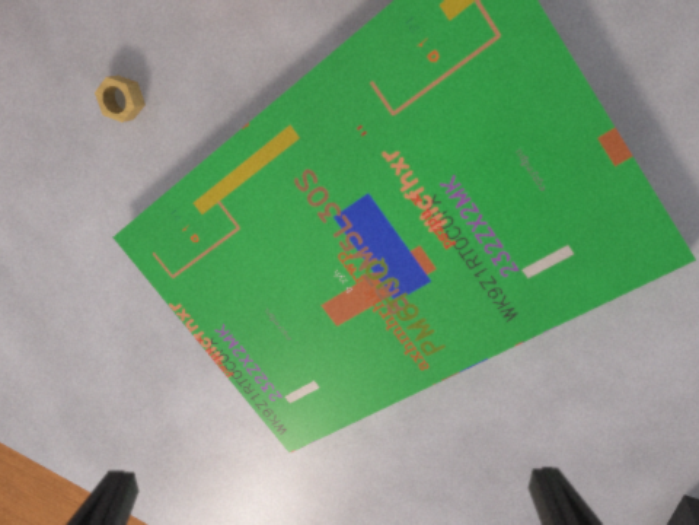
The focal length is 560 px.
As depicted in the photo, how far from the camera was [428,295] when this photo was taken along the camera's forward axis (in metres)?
0.227

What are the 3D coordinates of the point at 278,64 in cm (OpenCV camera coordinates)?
(-2.7, -7.6, 21.6)

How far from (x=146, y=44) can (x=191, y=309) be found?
0.114 m

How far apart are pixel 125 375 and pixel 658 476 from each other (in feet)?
0.849

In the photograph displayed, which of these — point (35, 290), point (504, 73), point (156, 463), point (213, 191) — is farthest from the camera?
point (156, 463)

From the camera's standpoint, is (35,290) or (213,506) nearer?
(35,290)

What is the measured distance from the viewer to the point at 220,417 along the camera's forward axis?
0.291 m

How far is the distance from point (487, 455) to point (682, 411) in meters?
0.083

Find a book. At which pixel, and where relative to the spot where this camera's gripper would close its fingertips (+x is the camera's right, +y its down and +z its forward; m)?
[404,216], offset (0.024, -0.066, 0.092)

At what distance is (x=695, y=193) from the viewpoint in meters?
0.198

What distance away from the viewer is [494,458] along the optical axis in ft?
0.852

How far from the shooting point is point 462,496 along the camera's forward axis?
0.894 feet

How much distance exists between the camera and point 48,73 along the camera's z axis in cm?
24.2

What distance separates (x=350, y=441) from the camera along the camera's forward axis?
27.6cm

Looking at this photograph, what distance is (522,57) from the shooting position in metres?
0.187

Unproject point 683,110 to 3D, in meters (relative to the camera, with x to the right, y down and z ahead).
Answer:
(0.112, -0.051, 0.190)

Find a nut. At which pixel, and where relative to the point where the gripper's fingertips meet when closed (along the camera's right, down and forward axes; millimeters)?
[109, 99], offset (-97, -116, 110)

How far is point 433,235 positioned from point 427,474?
126 mm

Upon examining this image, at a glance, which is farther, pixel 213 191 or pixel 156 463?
pixel 156 463
